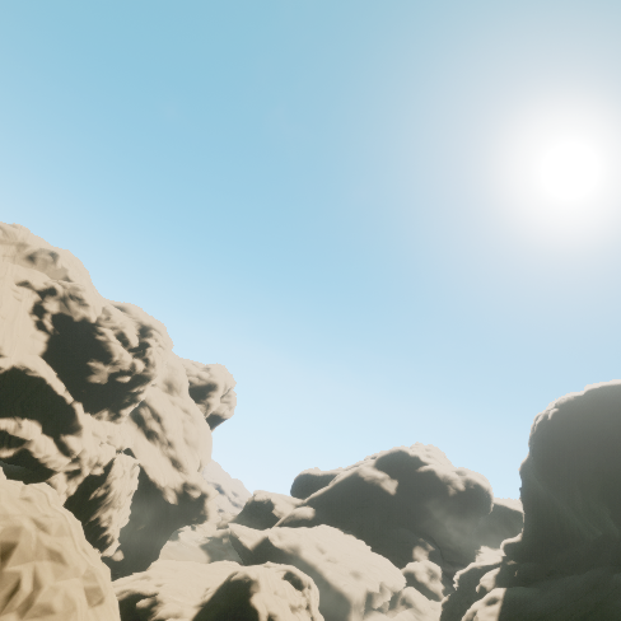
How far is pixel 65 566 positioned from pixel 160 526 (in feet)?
222

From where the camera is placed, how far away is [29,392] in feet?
160

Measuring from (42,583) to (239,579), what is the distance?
113 feet

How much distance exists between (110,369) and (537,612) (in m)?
58.4

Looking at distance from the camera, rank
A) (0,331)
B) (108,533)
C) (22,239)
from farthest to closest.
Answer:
(22,239), (108,533), (0,331)

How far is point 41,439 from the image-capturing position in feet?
156

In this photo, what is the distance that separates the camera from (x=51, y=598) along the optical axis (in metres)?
12.1

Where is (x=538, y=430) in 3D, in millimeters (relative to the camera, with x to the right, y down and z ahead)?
(30196, 16181, 52540)

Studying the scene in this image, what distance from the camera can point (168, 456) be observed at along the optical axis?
255 feet

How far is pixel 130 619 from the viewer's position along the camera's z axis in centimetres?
4249

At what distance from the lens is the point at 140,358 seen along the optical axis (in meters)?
62.0

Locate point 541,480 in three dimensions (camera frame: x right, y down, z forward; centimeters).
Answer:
(3049, 2270, 5201)

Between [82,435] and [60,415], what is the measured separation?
12.1 ft

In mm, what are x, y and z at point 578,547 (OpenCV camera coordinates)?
(31522, 28151, 45747)

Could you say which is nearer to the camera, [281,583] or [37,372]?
[281,583]

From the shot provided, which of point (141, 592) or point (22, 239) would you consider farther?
point (22, 239)

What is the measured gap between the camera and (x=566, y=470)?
158ft

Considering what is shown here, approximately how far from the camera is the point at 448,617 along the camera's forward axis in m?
54.5

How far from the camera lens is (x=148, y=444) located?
2958 inches

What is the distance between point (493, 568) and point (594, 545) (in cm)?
1668

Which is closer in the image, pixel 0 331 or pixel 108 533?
pixel 0 331

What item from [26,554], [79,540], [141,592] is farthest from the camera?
[141,592]

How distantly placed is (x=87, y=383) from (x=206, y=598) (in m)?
30.8
